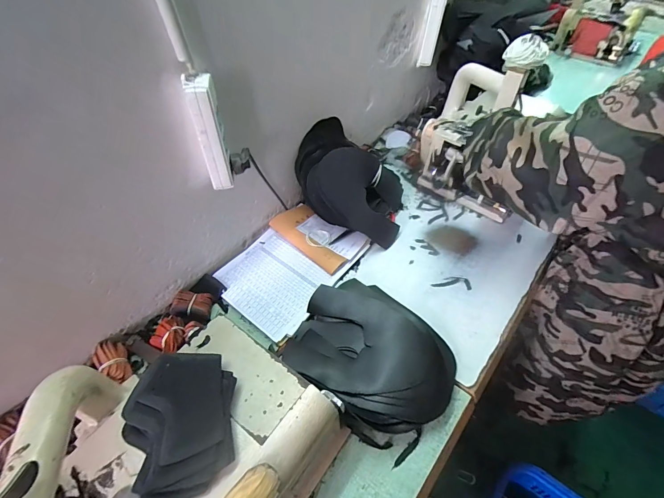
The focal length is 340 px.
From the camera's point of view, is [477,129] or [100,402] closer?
[100,402]

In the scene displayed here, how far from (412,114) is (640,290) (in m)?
0.776

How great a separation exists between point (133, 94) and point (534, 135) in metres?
0.575

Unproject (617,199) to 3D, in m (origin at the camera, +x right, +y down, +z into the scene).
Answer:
(0.378, -0.066, 0.450)

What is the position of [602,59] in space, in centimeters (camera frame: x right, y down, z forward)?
(108.1, -75.9, 136.0)

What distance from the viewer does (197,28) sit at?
459 mm

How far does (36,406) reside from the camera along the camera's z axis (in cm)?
32.7

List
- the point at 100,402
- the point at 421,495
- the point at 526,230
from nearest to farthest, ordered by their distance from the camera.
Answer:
1. the point at 100,402
2. the point at 421,495
3. the point at 526,230

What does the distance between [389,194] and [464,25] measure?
549 mm

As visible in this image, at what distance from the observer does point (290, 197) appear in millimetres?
821

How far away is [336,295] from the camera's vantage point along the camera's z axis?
65.7 centimetres

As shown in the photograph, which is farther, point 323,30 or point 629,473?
point 629,473

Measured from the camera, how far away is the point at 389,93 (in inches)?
36.93

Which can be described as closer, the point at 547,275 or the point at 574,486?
the point at 547,275

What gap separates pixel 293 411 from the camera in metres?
0.423

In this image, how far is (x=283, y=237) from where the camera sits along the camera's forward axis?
769 mm

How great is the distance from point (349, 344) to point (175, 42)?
519 mm

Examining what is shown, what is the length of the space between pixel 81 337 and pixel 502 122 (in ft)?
2.598

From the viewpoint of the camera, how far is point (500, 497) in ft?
2.752

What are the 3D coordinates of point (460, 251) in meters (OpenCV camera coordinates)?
(0.287, 0.005, 0.762)

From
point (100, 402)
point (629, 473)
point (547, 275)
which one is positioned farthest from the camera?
point (629, 473)

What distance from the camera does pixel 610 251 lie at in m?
0.608

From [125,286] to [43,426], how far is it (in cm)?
27.9
